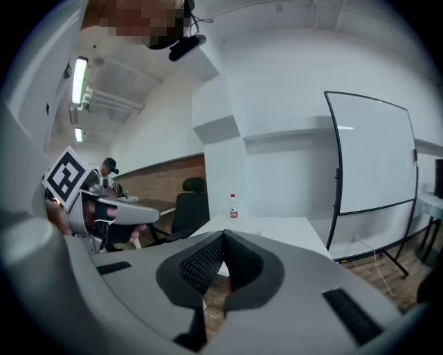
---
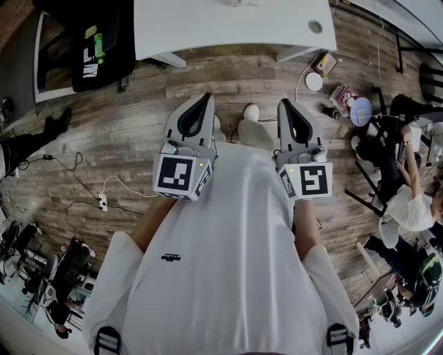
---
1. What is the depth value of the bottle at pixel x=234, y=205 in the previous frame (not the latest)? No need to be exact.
The depth is 77 cm.
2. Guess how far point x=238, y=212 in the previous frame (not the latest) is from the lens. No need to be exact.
Around 84 cm.
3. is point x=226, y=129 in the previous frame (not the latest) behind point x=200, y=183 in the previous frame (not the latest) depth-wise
no
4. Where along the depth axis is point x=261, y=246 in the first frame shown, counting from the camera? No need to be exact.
About 7 cm.
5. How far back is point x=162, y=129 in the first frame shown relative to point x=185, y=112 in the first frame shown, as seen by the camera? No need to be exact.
My estimate is 20 cm.
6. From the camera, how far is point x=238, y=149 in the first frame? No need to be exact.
81 cm or so.
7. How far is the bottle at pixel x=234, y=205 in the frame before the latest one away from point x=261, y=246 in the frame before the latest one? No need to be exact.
Somewhere around 72 cm.
